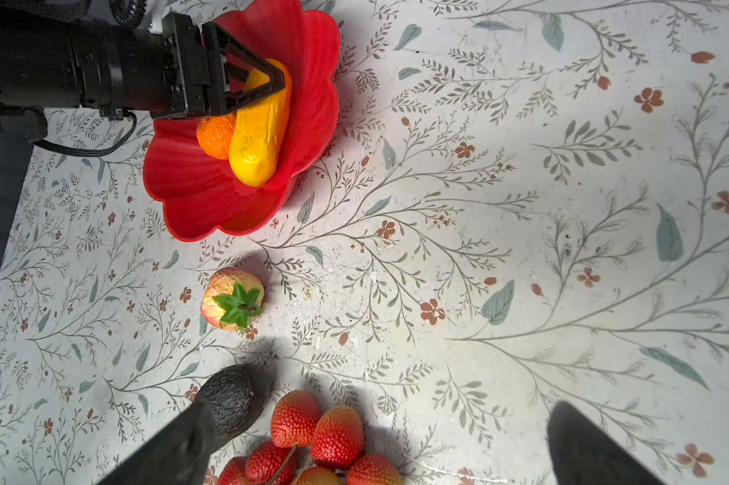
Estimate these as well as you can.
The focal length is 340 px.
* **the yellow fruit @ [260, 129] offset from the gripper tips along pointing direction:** 275mm
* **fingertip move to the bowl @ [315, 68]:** left 77mm; up 75mm; forward 319mm
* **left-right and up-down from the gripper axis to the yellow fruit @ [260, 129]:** left 127mm; up 25mm
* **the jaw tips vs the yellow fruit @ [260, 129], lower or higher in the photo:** lower
